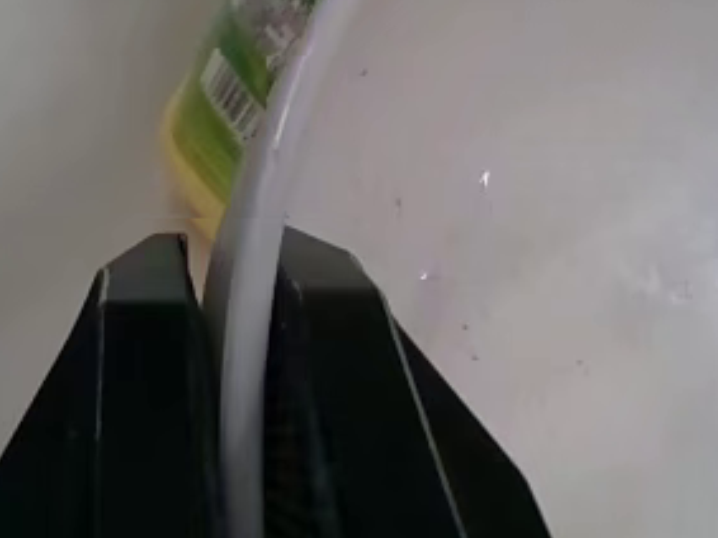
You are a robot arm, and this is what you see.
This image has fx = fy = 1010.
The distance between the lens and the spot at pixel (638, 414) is 15cm.
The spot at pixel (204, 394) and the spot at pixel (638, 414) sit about 10cm from each other.
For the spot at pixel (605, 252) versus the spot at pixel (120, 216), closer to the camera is the spot at pixel (605, 252).
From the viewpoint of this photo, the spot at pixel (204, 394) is 7cm away.
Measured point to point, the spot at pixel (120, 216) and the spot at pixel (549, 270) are 18cm apart.
